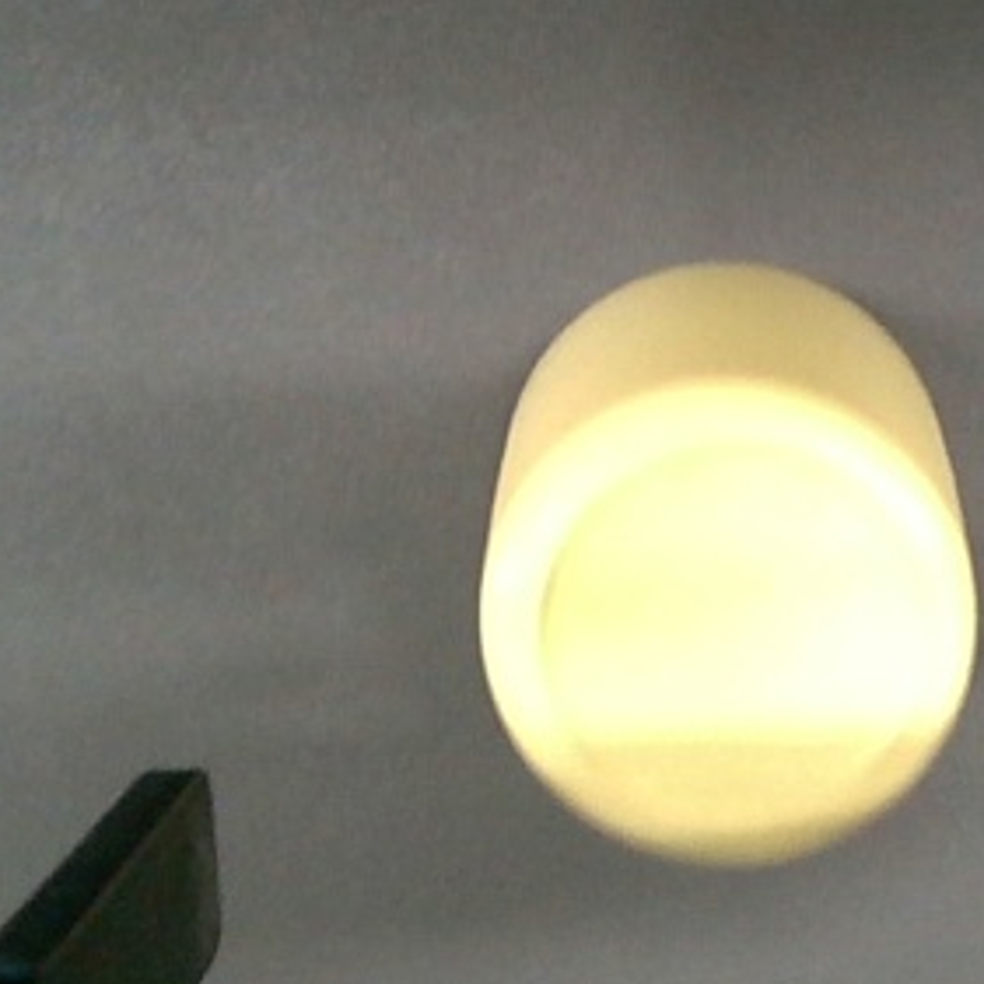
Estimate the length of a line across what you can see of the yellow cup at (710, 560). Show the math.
True size ~ 5.6 cm
Edges: (492, 533), (972, 593)
Size in pixels = sqrt((972 - 492)**2 + (593 - 533)**2) = 484 px
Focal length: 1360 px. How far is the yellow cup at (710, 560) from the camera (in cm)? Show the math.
Depth = focal length * true size / size in pixels = 1360 * 5.6 / 484 = 15.7 cm
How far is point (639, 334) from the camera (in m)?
0.188
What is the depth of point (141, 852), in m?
0.132
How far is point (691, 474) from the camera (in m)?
0.153
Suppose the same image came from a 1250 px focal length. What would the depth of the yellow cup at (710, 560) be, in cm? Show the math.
Depth = focal length * true size / size in pixels = 1250 * 5.6 / 484 = 14.5 cm
